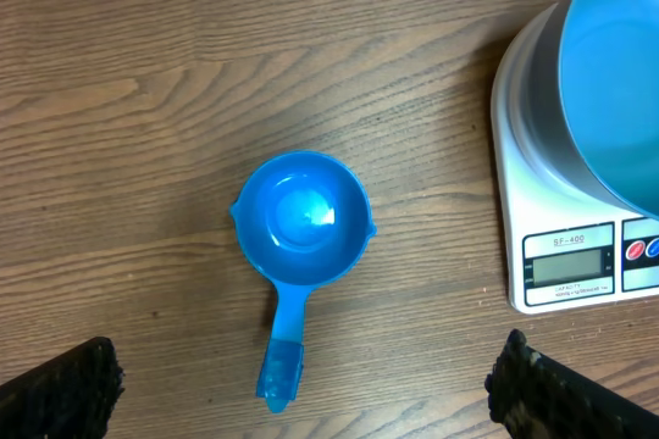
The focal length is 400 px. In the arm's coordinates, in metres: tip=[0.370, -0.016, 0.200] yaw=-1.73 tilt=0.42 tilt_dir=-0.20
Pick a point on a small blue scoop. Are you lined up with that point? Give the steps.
Small blue scoop: at (299, 244)
Where the gripper would land: (306, 255)
Offset right in the image: about -0.005 m
Offset up in the image: about 0.008 m
Image right, in the arm's axes = (cos(yaw), sin(yaw)) = (cos(-1.73), sin(-1.73)) = (-0.159, -0.987)
Image up, in the arm's axes = (-sin(yaw), cos(yaw)) = (0.987, -0.159)
Move = offset right * image right + offset up * image up = -0.005 * (-0.159, -0.987) + 0.008 * (0.987, -0.159) = (0.009, 0.004) m
New position = tip + move = (0.370, -0.016) + (0.009, 0.004) = (0.379, -0.012) m
Distance to move = sqrt(0.009^2 + 0.004^2) = 0.010 m
Lined up (within 0.02 m)? 0.010 < 0.02, so yes
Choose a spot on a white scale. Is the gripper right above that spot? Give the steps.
White scale: at (569, 264)
Where the gripper would land: (306, 255)
Offset right in the image: about 0.192 m
Offset up in the image: about -0.004 m
Image right, in the arm's axes = (cos(yaw), sin(yaw)) = (cos(-1.73), sin(-1.73)) = (-0.159, -0.987)
Image up, in the arm's axes = (-sin(yaw), cos(yaw)) = (0.987, -0.159)
Move = offset right * image right + offset up * image up = 0.192 * (-0.159, -0.987) + (-0.004) * (0.987, -0.159) = (-0.034, -0.189) m
New position = tip + move = (0.370, -0.016) + (-0.034, -0.189) = (0.336, -0.205) m
Distance to move = sqrt((-0.034)^2 + (-0.189)^2) = 0.192 m
Lined up (within 0.02 m)? 0.192 >= 0.02, so no
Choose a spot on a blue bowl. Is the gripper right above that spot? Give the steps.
Blue bowl: at (641, 110)
Where the gripper would land: (306, 255)
Offset right in the image: about 0.222 m
Offset up in the image: about 0.102 m
Image right, in the arm's axes = (cos(yaw), sin(yaw)) = (cos(-1.73), sin(-1.73)) = (-0.159, -0.987)
Image up, in the arm's axes = (-sin(yaw), cos(yaw)) = (0.987, -0.159)
Move = offset right * image right + offset up * image up = 0.222 * (-0.159, -0.987) + 0.102 * (0.987, -0.159) = (0.065, -0.235) m
New position = tip + move = (0.370, -0.016) + (0.065, -0.235) = (0.435, -0.251) m
Distance to move = sqrt(0.065^2 + (-0.235)^2) = 0.244 m
Lined up (within 0.02 m)? 0.244 >= 0.02, so no
